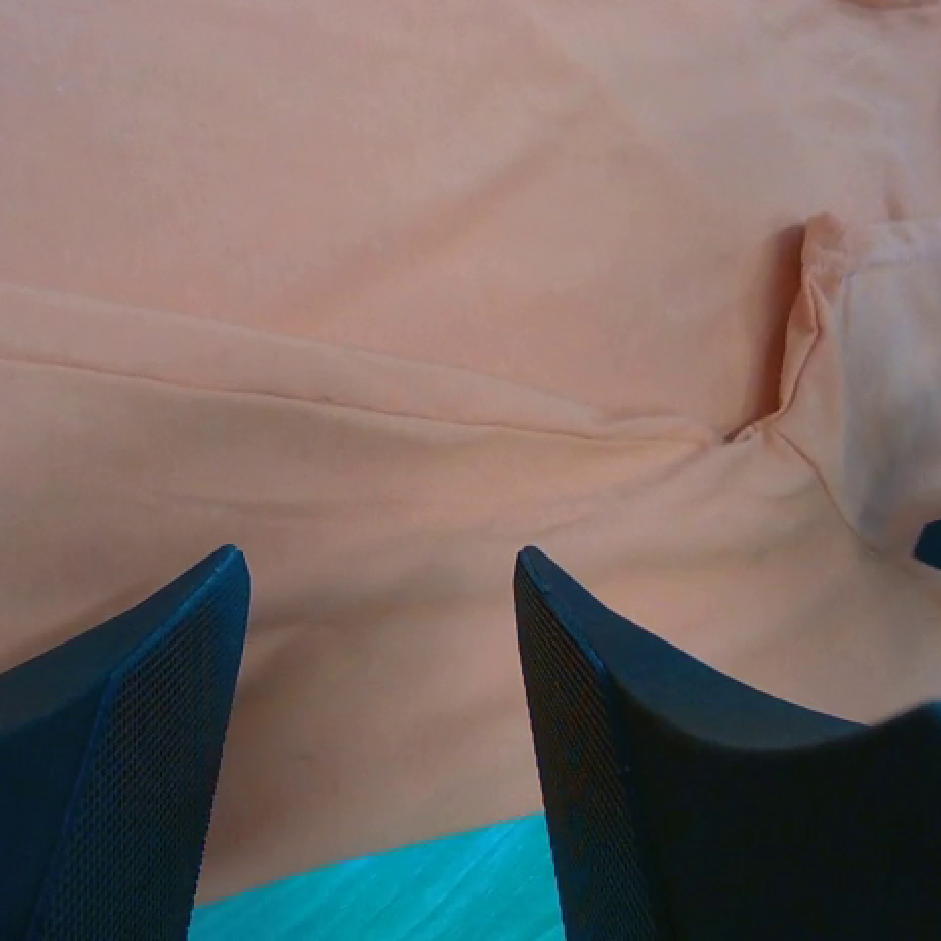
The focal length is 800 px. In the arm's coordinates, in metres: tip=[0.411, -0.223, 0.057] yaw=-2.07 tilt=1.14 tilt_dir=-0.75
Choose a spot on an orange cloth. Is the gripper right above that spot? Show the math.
Orange cloth: at (389, 278)
Going straight down, the gripper lands at: (300, 576)
Offset right in the picture ≈ 0.021 m
Offset up in the picture ≈ 0.077 m
Picture right, in the arm's axes = (cos(yaw), sin(yaw)) = (cos(-2.07), sin(-2.07)) = (-0.479, -0.878)
Picture up, in the arm's axes = (-sin(yaw), cos(yaw)) = (0.878, -0.479)
Move = offset right × picture right + offset up × picture up = 0.021 × (-0.479, -0.878) + 0.077 × (0.878, -0.479) = (0.058, -0.055) m
Goal = tip + move = (0.411, -0.223) + (0.058, -0.055) = (0.469, -0.278) m
Length of the move = √(0.058² + (-0.055)²) = 0.080 m
Lined up (within 0.02 m)? 0.080 ≥ 0.02, so no
